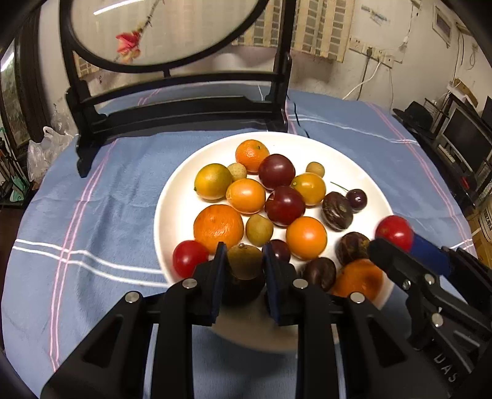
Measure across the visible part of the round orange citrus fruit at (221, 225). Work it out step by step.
Real span ≈ 4.2 cm
Edges: (194, 235), (242, 219)
Apparent span = √((242 − 194)² + (235 − 219)²) = 51 px
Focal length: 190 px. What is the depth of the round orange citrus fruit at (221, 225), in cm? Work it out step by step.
Depth = focal length × real span ÷ apparent span = 190 × 4.2 ÷ 51 = 15.6 cm
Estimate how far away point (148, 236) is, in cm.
18.0
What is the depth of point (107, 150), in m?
0.266
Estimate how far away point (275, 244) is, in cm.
14.6
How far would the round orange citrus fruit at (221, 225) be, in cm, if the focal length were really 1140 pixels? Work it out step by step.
Depth = focal length × real span ÷ apparent span = 1140 × 4.2 ÷ 51 = 93.9 cm
